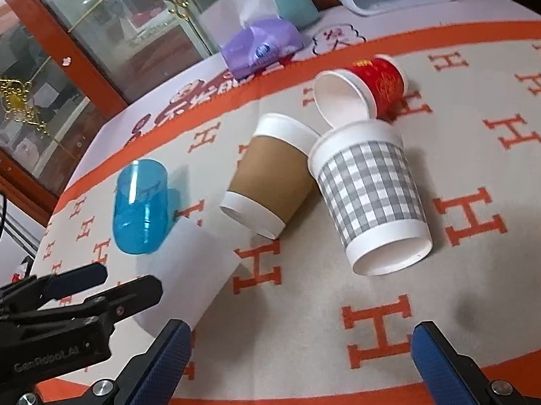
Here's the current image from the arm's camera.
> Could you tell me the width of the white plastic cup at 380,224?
Maybe 0.056m.
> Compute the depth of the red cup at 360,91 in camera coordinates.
Somewhere near 0.226m.
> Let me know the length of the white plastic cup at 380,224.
It measures roughly 0.102m.
